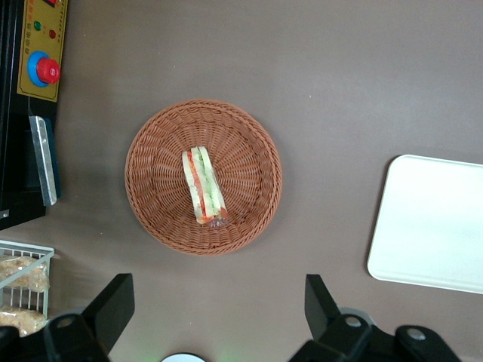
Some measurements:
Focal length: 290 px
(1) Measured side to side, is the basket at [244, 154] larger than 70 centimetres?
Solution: no
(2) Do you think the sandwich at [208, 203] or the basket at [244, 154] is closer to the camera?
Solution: the sandwich
